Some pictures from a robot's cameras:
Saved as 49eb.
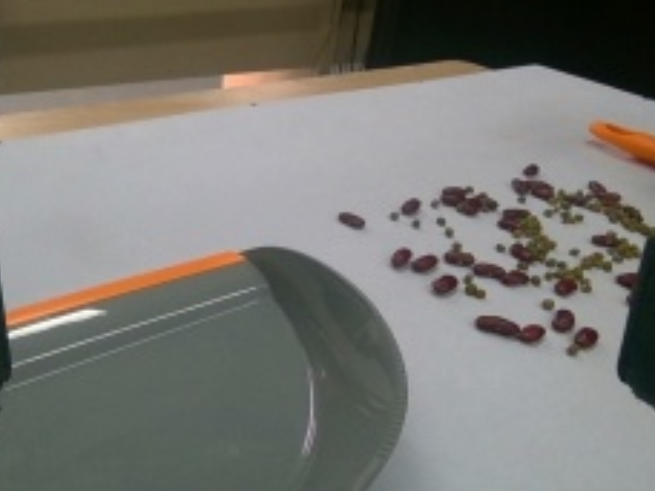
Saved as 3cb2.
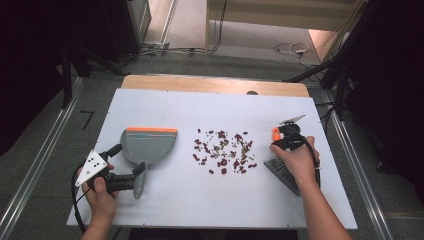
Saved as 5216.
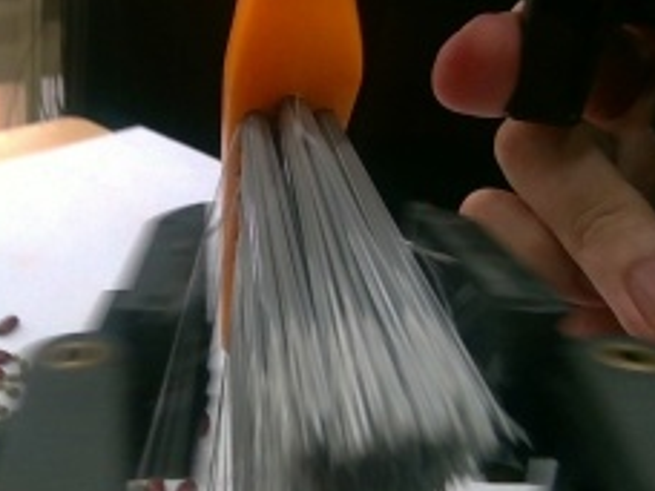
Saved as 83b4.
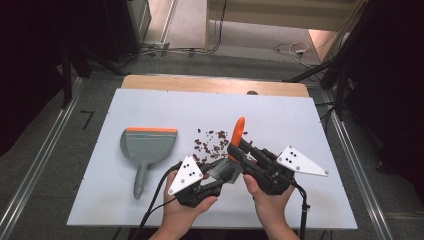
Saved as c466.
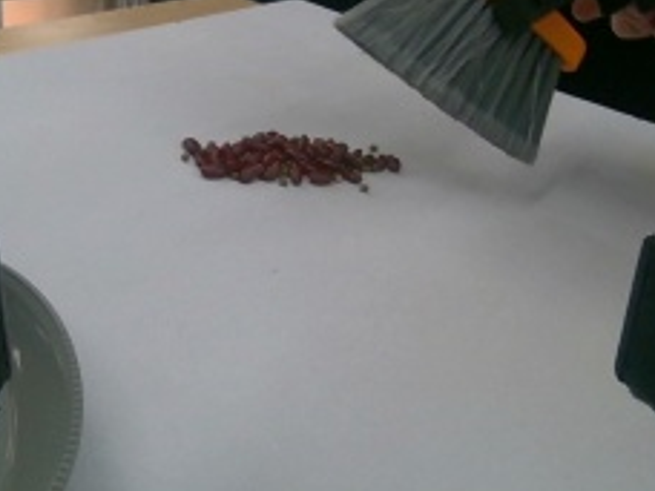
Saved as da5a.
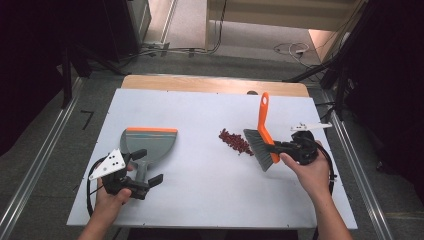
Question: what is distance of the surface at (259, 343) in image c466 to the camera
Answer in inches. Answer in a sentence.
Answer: It's roughly 9.9 inches from the lens.

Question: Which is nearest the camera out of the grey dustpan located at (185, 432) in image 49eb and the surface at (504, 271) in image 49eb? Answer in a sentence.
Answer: The grey dustpan located at (185, 432) in image 49eb is nearer.

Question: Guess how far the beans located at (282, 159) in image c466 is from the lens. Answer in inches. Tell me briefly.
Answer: Approximately 15.0 inches.

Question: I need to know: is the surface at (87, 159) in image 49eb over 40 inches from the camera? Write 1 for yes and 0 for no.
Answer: 0

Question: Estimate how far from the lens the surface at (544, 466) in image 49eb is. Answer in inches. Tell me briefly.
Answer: 8.3 inches, roughly.

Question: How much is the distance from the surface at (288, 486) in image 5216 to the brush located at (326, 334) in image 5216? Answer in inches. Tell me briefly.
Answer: Close to 0.7 inches.

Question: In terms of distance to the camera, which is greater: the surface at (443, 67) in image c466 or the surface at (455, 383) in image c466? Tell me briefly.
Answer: the surface at (443, 67) in image c466

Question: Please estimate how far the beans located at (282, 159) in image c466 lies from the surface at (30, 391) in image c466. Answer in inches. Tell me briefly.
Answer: About 8.9 inches apart.

